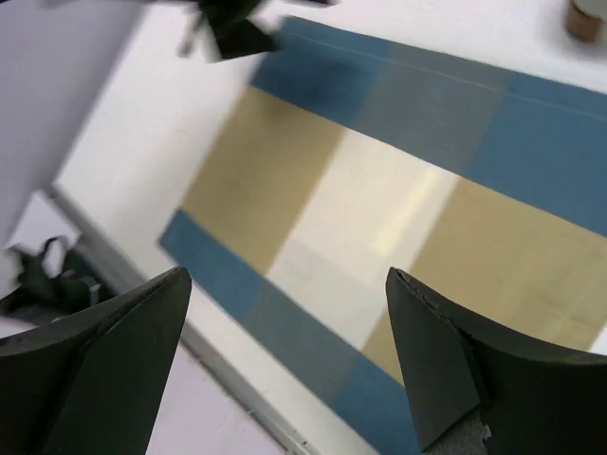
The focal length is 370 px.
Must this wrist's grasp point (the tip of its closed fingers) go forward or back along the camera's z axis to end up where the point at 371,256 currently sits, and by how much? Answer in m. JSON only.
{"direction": "forward", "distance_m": 0.227}

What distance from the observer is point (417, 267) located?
0.35 m

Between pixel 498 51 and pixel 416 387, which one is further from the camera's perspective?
pixel 498 51

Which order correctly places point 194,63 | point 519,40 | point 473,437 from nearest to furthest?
point 473,437 → point 519,40 → point 194,63

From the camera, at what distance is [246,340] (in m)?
0.43

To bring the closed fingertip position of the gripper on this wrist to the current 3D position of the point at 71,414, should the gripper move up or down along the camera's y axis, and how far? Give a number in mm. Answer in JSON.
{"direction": "down", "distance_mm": 20}

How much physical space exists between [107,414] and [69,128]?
793mm

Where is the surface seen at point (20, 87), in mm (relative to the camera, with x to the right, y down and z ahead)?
(-489, -251, 633)

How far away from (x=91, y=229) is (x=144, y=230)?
131mm

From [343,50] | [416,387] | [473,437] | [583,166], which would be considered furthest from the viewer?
[343,50]

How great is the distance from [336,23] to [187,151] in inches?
10.38

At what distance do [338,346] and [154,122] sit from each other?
0.45 meters

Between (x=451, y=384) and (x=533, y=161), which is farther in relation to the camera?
(x=533, y=161)

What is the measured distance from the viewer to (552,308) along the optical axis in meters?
0.30

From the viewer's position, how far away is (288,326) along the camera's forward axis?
0.41m

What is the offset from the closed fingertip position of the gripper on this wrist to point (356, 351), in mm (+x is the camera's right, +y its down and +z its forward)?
(58, 100, 217)

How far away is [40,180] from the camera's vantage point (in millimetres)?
722

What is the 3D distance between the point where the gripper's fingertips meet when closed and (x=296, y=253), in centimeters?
26.6

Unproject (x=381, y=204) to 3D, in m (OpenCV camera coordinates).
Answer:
(0.080, -0.030, 0.383)

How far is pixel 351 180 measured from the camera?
403 mm

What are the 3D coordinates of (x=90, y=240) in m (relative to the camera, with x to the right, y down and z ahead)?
(-0.348, 0.012, 0.601)

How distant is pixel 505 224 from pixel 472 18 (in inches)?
8.67

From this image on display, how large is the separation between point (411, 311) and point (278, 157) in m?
0.36

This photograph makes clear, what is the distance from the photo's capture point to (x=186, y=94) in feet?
1.84

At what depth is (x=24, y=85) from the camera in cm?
63.7

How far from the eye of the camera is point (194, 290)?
478 mm

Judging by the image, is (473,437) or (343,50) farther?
(343,50)
